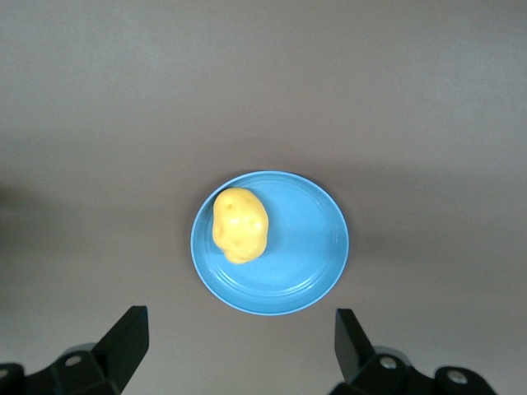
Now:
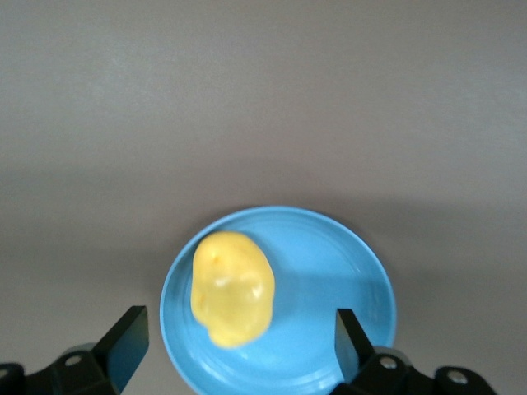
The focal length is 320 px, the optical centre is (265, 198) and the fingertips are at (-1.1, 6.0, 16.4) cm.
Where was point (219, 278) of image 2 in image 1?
[232, 218]
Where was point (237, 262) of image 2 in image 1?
[244, 208]
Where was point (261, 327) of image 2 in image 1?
[259, 251]
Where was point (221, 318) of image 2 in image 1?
[233, 244]
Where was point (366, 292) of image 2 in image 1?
[330, 232]
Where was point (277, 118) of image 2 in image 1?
[271, 105]
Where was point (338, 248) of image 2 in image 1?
[313, 201]
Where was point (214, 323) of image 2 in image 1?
[229, 247]
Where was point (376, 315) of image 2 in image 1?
[336, 248]
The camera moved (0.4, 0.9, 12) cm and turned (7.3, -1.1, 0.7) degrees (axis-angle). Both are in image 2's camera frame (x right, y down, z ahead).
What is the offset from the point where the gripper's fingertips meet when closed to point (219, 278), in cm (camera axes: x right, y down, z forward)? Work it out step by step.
In image 1: (232, 218)
Lens distortion: small
Without the rotation = (232, 218) rotated by (-7.3, 1.1, -0.7) degrees = (238, 260)
Disparity in x = 238 − 219 = 19 px
Pixels from centre = 238 − 265 = -27 px
Depth = (focal length × move right − pixels from centre × move ahead) / disparity = (320 × 0.4 − (-27) × 12) / 19 = (128 − (-324)) / 19 = 452 / 19 = 23.8 cm
Right of the camera = (x − centre x) × depth / focal length = (219 − 265) × 23.8 / 320 = -3.4 cm
Down from the camera = (y − centre y) × depth / focal length = (278 − 198) × 23.8 / 320 = 6.0 cm
Offset = (right, down, depth) − fingertips = (-3.4, 6.0, 23.8) − (-1.1, 6.0, 16.4) = (-2.3, 0.0, 7.4) cm
Would the fingertips close on that exact spot? no
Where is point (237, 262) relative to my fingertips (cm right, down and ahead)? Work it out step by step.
In image 1: (244, 208)
Lens distortion: small
Without the rotation = (244, 208) rotated by (-7.3, 1.1, -0.7) degrees = (250, 249)
Disparity in x = 250 − 237 = 13 px
Pixels from centre = 250 − 265 = -15 px
Depth = (focal length × move right − pixels from centre × move ahead) / disparity = (320 × 0.4 − (-15) × 12) / 13 = (128 − (-180)) / 13 = 308 / 13 = 23.7 cm
Right of the camera = (x − centre x) × depth / focal length = (237 − 265) × 23.7 / 320 = -2.1 cm
Down from the camera = (y − centre y) × depth / focal length = (262 − 198) × 23.7 / 320 = 4.7 cm
Offset = (right, down, depth) − fingertips = (-2.1, 4.7, 23.7) − (-1.1, 6.0, 16.4) = (-1.0, -1.3, 7.3) cm
Would the fingertips close on that exact spot? no
